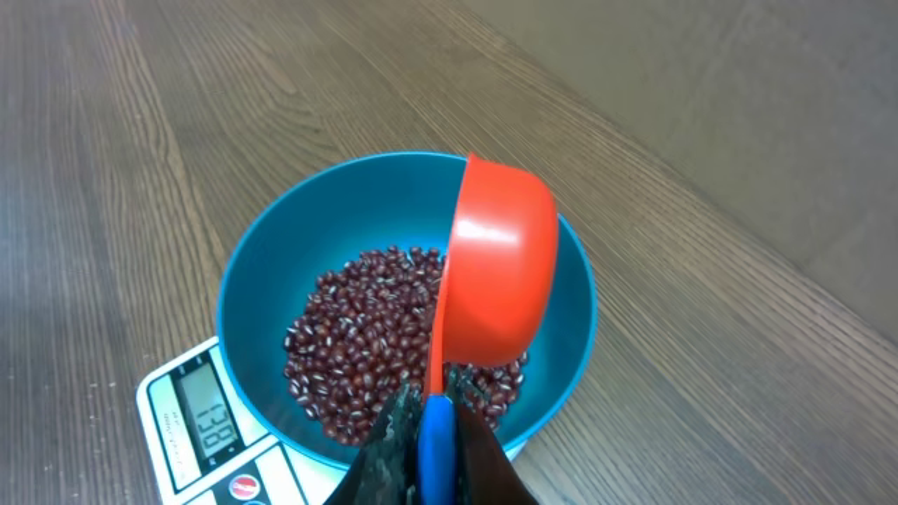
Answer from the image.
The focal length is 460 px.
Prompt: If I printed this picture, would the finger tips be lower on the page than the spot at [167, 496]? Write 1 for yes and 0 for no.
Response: 0

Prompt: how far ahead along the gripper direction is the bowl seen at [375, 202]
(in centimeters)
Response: 18.7 centimeters

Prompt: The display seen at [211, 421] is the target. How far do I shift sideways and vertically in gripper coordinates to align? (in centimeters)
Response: left by 12.9 centimeters and down by 11.8 centimeters

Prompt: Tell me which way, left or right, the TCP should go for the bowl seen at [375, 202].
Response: left

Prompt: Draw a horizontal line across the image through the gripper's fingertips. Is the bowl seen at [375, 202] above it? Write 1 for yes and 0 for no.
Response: 1

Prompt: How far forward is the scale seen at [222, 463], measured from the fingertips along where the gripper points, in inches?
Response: 3.8 inches

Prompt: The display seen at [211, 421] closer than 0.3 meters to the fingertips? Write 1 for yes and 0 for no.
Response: 1

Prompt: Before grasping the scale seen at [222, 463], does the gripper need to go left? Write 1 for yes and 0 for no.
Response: 1

